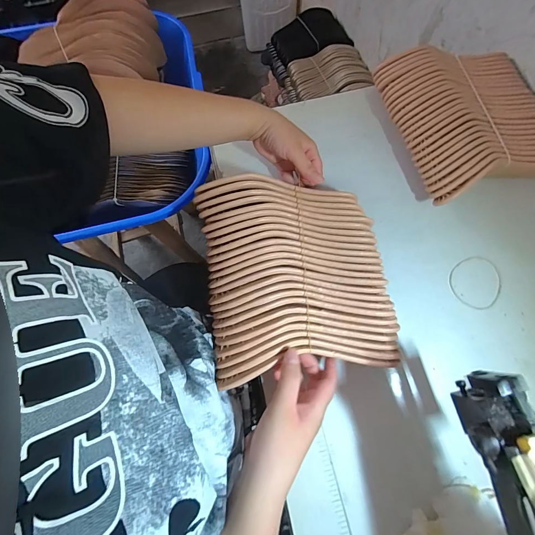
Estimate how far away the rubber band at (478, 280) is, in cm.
43.3
